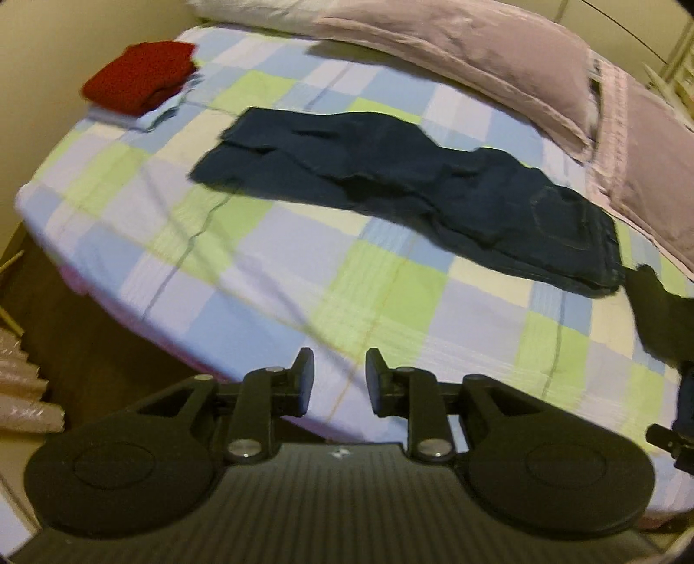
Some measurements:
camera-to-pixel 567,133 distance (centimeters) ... 60.6
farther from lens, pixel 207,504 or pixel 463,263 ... pixel 463,263
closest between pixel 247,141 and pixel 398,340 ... pixel 398,340
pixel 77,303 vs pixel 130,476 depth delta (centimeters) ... 93.5
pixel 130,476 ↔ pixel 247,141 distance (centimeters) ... 58.1
